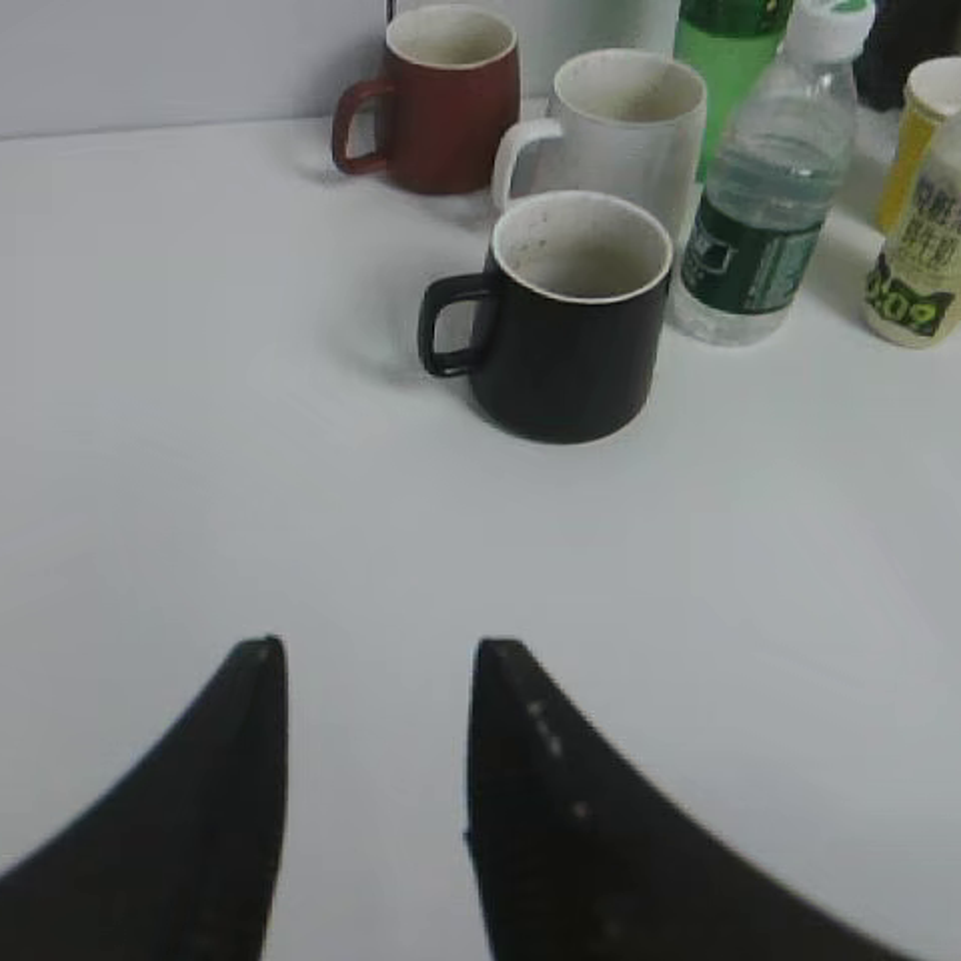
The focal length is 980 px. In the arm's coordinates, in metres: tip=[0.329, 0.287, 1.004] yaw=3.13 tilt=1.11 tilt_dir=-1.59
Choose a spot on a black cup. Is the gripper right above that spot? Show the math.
Black cup: at (575, 317)
Going straight down, the gripper lands: below the image
Gap right in the image ≈ 0.092 m
Gap up in the image ≈ 0.272 m
Image right, in the arm's axes = (cos(yaw), sin(yaw)) = (cos(3.13), sin(3.13)) = (-1.000, 0.012)
Image up, in the arm's axes = (-sin(yaw), cos(yaw)) = (-0.012, -1.000)
Move = gap right × image right + gap up × image up = 0.092 × (-1.000, 0.012) + 0.272 × (-0.012, -1.000) = (-0.095, -0.271) m
Target = tip + move = (0.329, 0.287) + (-0.095, -0.271) = (0.234, 0.016) m
Distance to move = √((-0.095)² + (-0.271)²) = 0.287 m
Lined up (within 0.02 m)? 0.287 ≥ 0.02, so no
